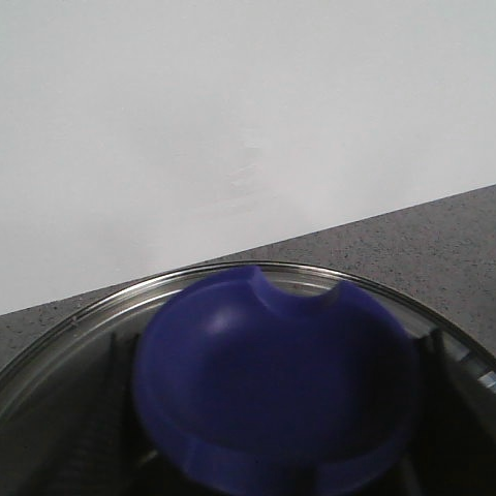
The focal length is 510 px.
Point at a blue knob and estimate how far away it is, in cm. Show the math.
Pixel: (271, 392)
Endpoints: (135, 362), (418, 409)
Apparent size = sqrt((418 - 135)**2 + (409 - 362)**2) = 287 px
Real size ~ 5.6 cm
Distance from the camera = focal length * real size / apparent size = 510 * 5.6 / 287 = 10.0 cm
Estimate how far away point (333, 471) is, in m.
0.088
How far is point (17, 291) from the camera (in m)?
0.364
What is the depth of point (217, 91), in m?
0.354
